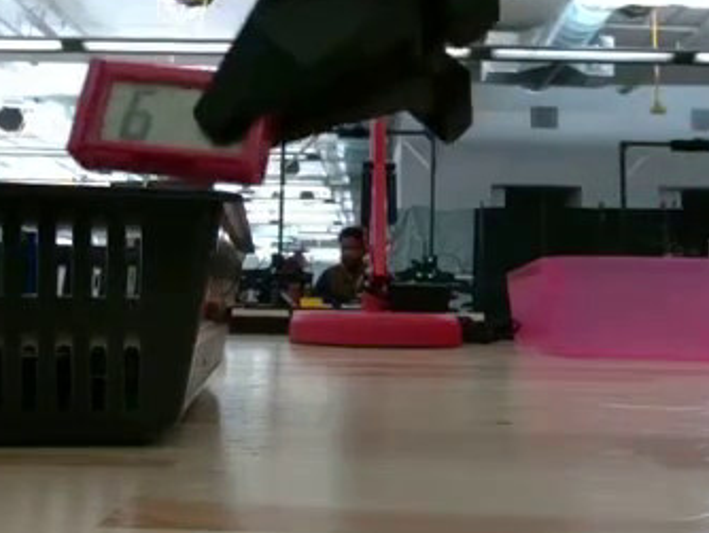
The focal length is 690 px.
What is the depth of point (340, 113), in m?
0.24
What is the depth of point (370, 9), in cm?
20.1
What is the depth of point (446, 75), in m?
0.29
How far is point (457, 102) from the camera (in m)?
0.28
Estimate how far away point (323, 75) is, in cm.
21.7
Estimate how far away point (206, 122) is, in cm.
22.0
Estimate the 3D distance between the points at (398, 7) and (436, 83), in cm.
10.7
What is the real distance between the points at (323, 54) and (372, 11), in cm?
1.9
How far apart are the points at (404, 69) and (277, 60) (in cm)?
5.1
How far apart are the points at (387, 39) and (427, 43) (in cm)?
5.5
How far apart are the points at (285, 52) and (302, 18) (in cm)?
1.2
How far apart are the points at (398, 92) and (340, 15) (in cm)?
4.5
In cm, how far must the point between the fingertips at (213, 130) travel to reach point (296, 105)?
3.0
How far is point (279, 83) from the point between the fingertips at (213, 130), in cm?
3.3
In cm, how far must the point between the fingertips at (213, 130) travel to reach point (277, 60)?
3.5
